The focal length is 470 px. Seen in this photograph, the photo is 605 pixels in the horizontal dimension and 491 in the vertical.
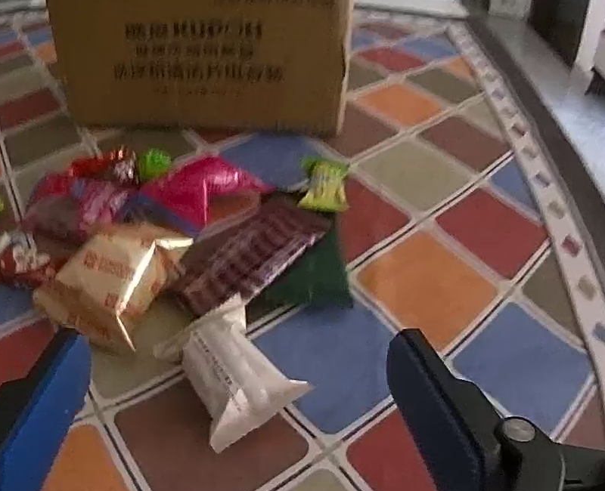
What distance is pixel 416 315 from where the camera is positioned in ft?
0.818

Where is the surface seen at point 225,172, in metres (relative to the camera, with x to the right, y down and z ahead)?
(-0.047, -0.044, 0.280)

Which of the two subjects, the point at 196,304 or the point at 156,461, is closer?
the point at 156,461

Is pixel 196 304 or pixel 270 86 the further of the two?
pixel 270 86

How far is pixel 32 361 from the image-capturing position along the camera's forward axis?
20.9 cm

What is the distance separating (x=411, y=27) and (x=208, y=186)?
459 millimetres

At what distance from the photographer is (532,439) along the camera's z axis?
0.072 m

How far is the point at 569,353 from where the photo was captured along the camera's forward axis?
230 mm

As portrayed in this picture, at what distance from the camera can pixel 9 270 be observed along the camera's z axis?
8.99 inches

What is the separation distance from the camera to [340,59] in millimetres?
312

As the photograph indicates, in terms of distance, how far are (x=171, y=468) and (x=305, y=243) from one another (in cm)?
13.7

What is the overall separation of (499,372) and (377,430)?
75 millimetres

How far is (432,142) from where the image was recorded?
0.372 m

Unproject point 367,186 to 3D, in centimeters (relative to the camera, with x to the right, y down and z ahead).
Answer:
(4.7, -4.1, 32.6)

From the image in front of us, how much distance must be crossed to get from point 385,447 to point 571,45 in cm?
316.3

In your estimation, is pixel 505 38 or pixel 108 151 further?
pixel 505 38

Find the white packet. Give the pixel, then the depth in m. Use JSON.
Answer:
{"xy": [240, 376], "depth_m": 0.190}

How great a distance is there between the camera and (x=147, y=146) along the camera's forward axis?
34.8 cm
